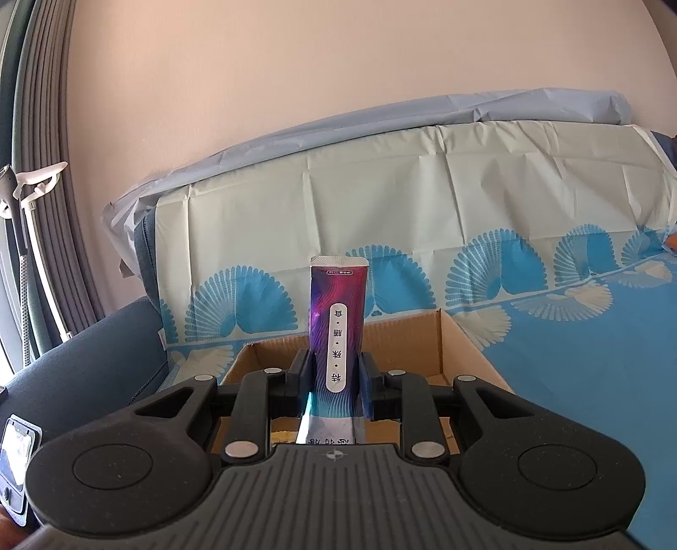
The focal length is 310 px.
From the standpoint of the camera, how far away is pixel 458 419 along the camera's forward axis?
0.266 ft

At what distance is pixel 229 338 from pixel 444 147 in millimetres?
657

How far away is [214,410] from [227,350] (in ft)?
2.03

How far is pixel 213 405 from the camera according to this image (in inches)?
3.31

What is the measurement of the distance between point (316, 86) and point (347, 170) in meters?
0.33

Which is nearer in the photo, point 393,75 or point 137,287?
point 393,75

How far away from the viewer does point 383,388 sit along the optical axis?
0.312 feet

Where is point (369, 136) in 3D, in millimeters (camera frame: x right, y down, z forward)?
(76, -343, 679)

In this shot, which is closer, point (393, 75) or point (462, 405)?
point (462, 405)

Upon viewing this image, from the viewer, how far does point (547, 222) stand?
0.64 metres

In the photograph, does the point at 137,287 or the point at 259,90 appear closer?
the point at 259,90

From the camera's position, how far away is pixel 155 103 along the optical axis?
772 millimetres

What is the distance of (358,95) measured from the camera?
2.529 feet

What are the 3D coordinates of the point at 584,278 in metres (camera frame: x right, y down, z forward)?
(0.634, -0.012, 0.623)

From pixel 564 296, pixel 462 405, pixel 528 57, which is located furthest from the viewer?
pixel 528 57

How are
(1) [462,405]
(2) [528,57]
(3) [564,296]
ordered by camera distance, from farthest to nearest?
(2) [528,57], (3) [564,296], (1) [462,405]

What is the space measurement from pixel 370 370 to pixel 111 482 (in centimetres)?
8.6

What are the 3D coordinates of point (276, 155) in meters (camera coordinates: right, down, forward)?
(-0.140, -0.299, 0.688)

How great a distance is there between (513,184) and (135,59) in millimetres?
1260

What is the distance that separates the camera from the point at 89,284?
35.56 inches

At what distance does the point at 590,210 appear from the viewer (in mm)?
625

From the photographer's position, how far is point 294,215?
2.228 feet

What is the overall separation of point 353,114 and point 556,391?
752mm
